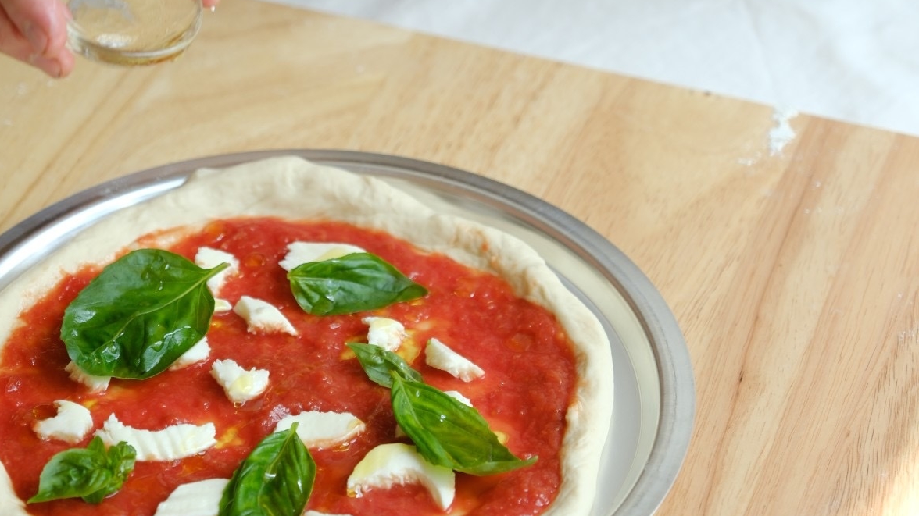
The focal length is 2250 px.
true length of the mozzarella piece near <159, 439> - 44 mm
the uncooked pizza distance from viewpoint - 879 mm
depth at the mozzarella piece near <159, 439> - 857 mm
